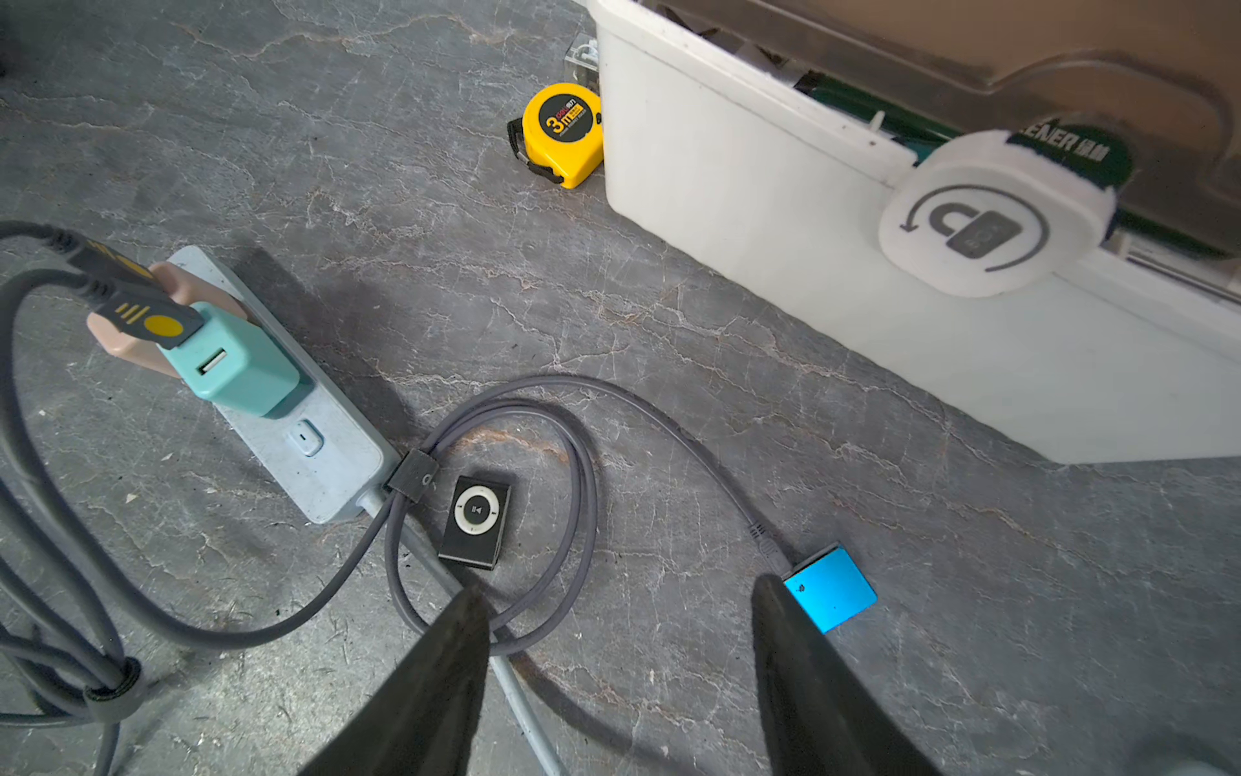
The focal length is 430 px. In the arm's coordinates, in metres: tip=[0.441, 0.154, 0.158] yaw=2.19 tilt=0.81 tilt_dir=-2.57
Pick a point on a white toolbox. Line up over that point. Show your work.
White toolbox: at (772, 202)
Going straight down, the gripper lands at: (601, 576)
Gap right in the image ≈ 0.071 m
Gap up in the image ≈ 0.148 m
Image right, in the arm's axes = (cos(yaw), sin(yaw)) = (cos(2.19), sin(2.19)) = (-0.580, 0.814)
Image up, in the arm's axes = (-sin(yaw), cos(yaw)) = (-0.814, -0.580)
Move = gap right × image right + gap up × image up = 0.071 × (-0.580, 0.814) + 0.148 × (-0.814, -0.580) = (-0.162, -0.028) m
New position = tip + move = (0.441, 0.154) + (-0.162, -0.028) = (0.279, 0.126) m
Distance to move = √((-0.162)² + (-0.028)²) = 0.164 m
Lined up to begin with (within 0.02 m)? 0.164 ≥ 0.02, so no
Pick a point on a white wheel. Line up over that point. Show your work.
White wheel: at (476, 511)
Going straight down, the gripper lands at: (601, 576)
Gap right in the image ≈ -0.067 m
Gap up in the image ≈ 0.029 m
Image right, in the arm's axes = (cos(yaw), sin(yaw)) = (cos(2.19), sin(2.19)) = (-0.580, 0.814)
Image up, in the arm's axes = (-sin(yaw), cos(yaw)) = (-0.814, -0.580)
Move = gap right × image right + gap up × image up = -0.067 × (-0.580, 0.814) + 0.029 × (-0.814, -0.580) = (0.015, -0.071) m
New position = tip + move = (0.441, 0.154) + (0.015, -0.071) = (0.456, 0.083) m
Distance to move = √(0.015² + (-0.071)²) = 0.073 m
Lined up to begin with (within 0.02 m)? 0.073 ≥ 0.02, so no
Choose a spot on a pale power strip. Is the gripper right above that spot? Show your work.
Pale power strip: at (323, 463)
Going straight down, the gripper lands at: (601, 576)
Gap right in the image ≈ -0.139 m
Gap up in the image ≈ 0.049 m
Image right, in the arm's axes = (cos(yaw), sin(yaw)) = (cos(2.19), sin(2.19)) = (-0.580, 0.814)
Image up, in the arm's axes = (-sin(yaw), cos(yaw)) = (-0.814, -0.580)
Move = gap right × image right + gap up × image up = -0.139 × (-0.580, 0.814) + 0.049 × (-0.814, -0.580) = (0.041, -0.142) m
New position = tip + move = (0.441, 0.154) + (0.041, -0.142) = (0.482, 0.012) m
Distance to move = √(0.041² + (-0.142)²) = 0.148 m
Lined up (within 0.02 m)? 0.148 ≥ 0.02, so no
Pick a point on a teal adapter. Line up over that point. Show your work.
Teal adapter: at (235, 370)
Going straight down, the gripper lands at: (601, 576)
Gap right in the image ≈ -0.158 m
Gap up in the image ≈ 0.078 m
Image right, in the arm's axes = (cos(yaw), sin(yaw)) = (cos(2.19), sin(2.19)) = (-0.580, 0.814)
Image up, in the arm's axes = (-sin(yaw), cos(yaw)) = (-0.814, -0.580)
Move = gap right × image right + gap up × image up = -0.158 × (-0.580, 0.814) + 0.078 × (-0.814, -0.580) = (0.028, -0.174) m
New position = tip + move = (0.441, 0.154) + (0.028, -0.174) = (0.469, -0.020) m
Distance to move = √(0.028² + (-0.174)²) = 0.176 m
Lined up to begin with (within 0.02 m)? 0.176 ≥ 0.02, so no
